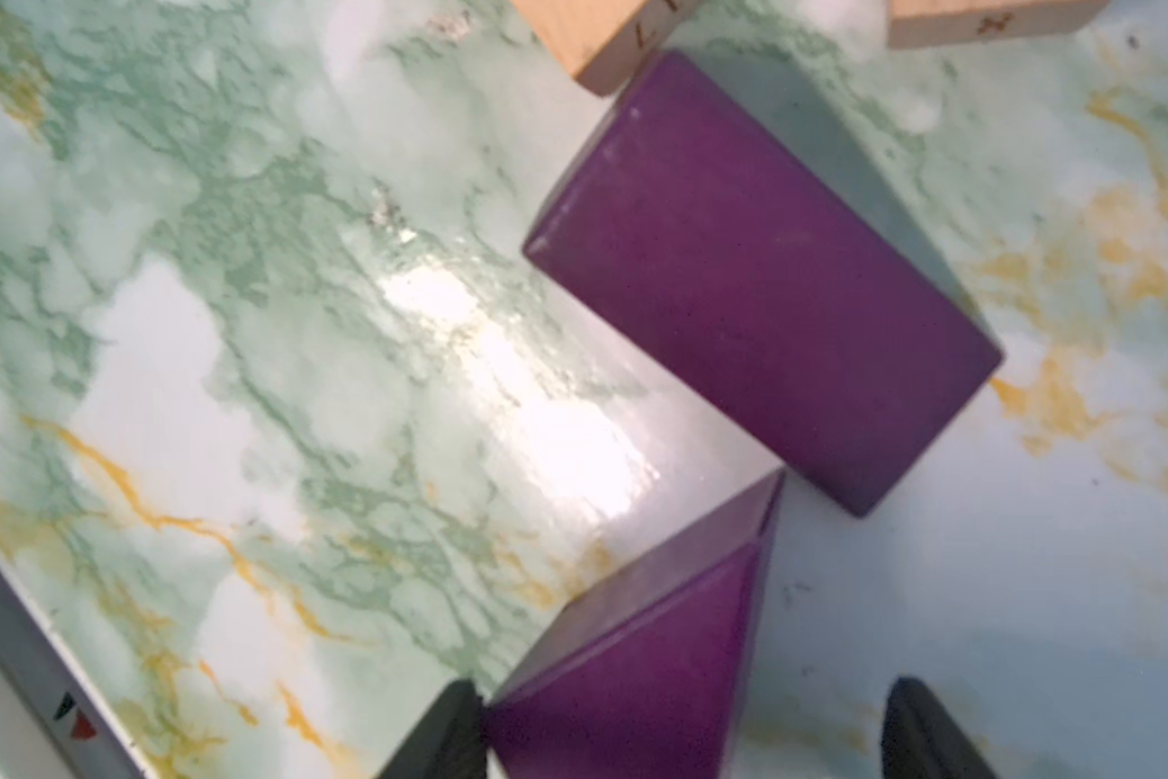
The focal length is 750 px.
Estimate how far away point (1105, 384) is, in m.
0.100
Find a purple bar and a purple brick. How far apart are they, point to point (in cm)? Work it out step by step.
Purple bar: at (692, 234), depth: about 9.3 cm
Purple brick: at (617, 708), depth: about 8.6 cm
Gap in the image plane: about 5.2 cm
Depth gap = 9.3 - 8.6 = 0.7 cm
Straight-line distance = sqrt(gap in the image plane^2 + depth gap^2) = sqrt(5.2^2 + 0.7^2) = 5.2 cm
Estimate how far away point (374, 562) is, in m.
0.123
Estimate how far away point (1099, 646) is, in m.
0.101
